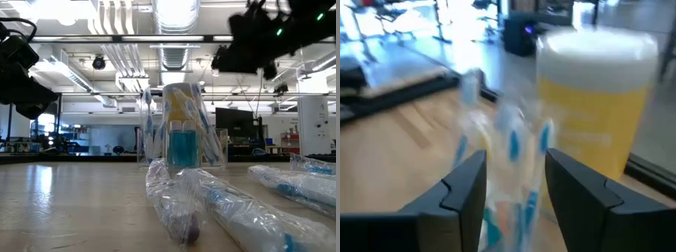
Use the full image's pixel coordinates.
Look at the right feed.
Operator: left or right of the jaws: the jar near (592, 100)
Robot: right
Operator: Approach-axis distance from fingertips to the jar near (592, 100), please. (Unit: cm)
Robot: 9.7cm
